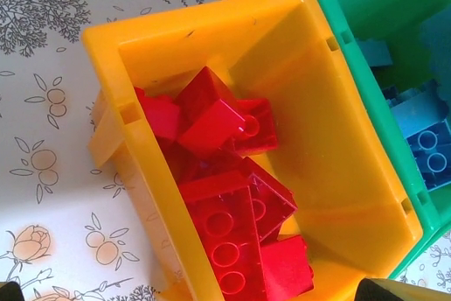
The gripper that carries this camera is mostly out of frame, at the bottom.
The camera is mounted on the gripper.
- Forward distance along the gripper's axis, fingertips to the green container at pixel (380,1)?
- 6.6 inches or so.
- lateral/vertical alignment correction for the blue lego at pixel (374,49)
- Shift it 5.2 inches right and 1.8 inches up.
- Give me the range from the camera to the red lego at pixel (217,199).
- 5.7 inches.
- How far do the fingertips need to slide left or right to match up with the red lego at pixel (217,199)?
- For the red lego at pixel (217,199): 0.5 inches right.
- What lateral correction lines the TCP up with the green container?
- I'd say 4.8 inches right.
- What depth would a depth sensor at the camera report for the blue lego at pixel (374,49)?
- 9.4 inches from the camera.
